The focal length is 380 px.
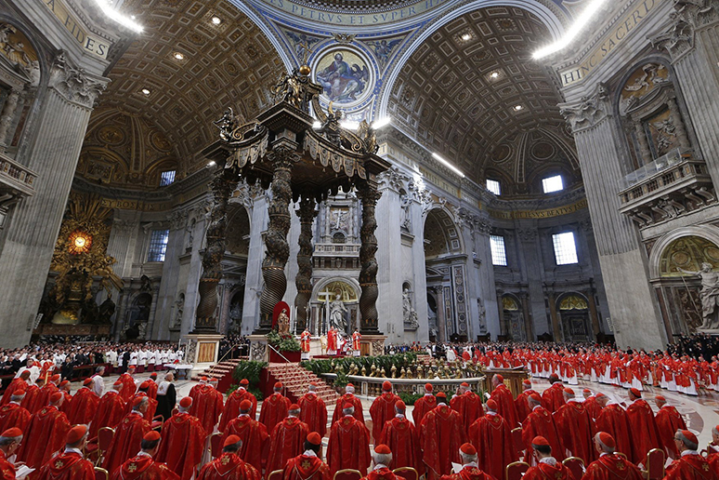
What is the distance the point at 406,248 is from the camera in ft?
62.3

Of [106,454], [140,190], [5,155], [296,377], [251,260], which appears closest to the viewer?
[106,454]

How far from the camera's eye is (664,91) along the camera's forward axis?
1118 cm

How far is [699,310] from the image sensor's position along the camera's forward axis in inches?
418

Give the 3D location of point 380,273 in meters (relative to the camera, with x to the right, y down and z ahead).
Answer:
(0.98, 1.50, 17.70)

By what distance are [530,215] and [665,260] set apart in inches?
646

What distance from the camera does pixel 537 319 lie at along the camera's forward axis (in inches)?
996

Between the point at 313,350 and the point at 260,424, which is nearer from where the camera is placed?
the point at 260,424

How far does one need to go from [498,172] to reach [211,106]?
2028 centimetres

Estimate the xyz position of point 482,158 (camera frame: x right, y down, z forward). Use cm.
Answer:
(894, -598, 2706)

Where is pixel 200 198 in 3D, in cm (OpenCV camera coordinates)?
(-936, -252, 2233)

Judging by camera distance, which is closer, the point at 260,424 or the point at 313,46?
the point at 260,424

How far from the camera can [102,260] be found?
2256cm

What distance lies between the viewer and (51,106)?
1146 cm

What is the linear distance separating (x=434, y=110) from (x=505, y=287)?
42.3 feet

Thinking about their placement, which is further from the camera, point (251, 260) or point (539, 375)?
point (251, 260)

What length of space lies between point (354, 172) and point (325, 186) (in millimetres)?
1250

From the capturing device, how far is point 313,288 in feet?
57.2

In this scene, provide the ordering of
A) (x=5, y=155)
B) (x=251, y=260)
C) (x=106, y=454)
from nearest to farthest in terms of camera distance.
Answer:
(x=106, y=454), (x=5, y=155), (x=251, y=260)

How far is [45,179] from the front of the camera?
1125 cm

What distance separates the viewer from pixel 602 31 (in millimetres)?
12734

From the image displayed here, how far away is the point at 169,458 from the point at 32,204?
11.0 meters

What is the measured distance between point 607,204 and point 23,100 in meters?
18.7
